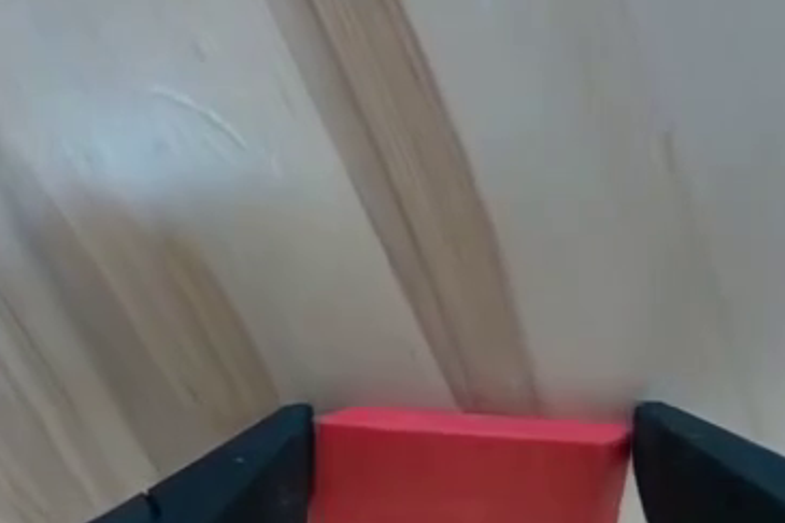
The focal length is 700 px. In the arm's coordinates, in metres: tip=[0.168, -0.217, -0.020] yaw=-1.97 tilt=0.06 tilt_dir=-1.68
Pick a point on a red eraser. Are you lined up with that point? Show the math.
Red eraser: pixel (433, 476)
Spot straight below the gripper: (475, 439)
Gap right in the image ≈ -0.008 m
Gap up in the image ≈ 0.001 m
Image right, in the arm's axes = (cos(yaw), sin(yaw)) = (cos(-1.97), sin(-1.97)) = (-0.389, -0.921)
Image up, in the arm's axes = (-sin(yaw), cos(yaw)) = (0.921, -0.389)
Move = gap right · image right + gap up · image up = -0.008 · (-0.389, -0.921) + 0.001 · (0.921, -0.389) = (0.004, 0.007) m
Goal = tip + move = (0.168, -0.217) + (0.004, 0.007) = (0.172, -0.210) m
Length of the move = √(0.004² + 0.007²) = 0.008 m
Lined up (within 0.02 m)? 0.008 < 0.02, so yes
